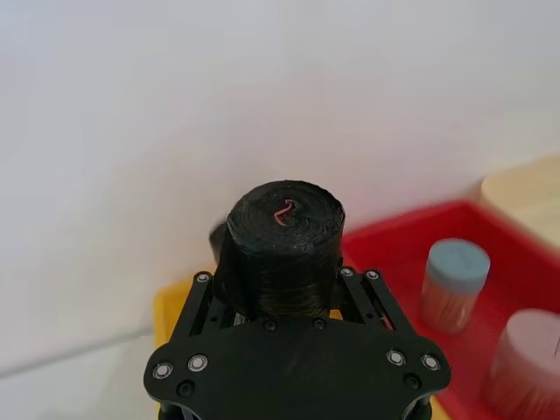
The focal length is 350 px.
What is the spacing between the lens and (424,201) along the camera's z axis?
1.478ft

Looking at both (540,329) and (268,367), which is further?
(540,329)

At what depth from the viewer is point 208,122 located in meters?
0.305

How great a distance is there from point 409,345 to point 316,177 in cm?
27.7

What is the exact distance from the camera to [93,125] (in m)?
0.272

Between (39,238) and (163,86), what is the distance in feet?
0.555

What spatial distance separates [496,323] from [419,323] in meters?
0.072

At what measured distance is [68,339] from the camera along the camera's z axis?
36.0 cm

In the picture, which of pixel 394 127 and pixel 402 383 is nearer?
pixel 402 383

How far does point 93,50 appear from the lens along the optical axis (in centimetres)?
24.7

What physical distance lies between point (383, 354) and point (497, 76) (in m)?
0.402

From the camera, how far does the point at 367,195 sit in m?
0.414

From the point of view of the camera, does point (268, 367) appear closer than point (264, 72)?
Yes

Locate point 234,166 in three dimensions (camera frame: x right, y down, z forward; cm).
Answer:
(-4.4, -4.4, 33.6)

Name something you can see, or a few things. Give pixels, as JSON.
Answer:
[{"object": "garbage bag", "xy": [284, 219]}]

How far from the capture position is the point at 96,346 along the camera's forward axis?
34.6 cm

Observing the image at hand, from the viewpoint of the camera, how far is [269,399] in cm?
9.6

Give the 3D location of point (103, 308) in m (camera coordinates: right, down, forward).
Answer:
(-0.186, 0.103, 0.362)
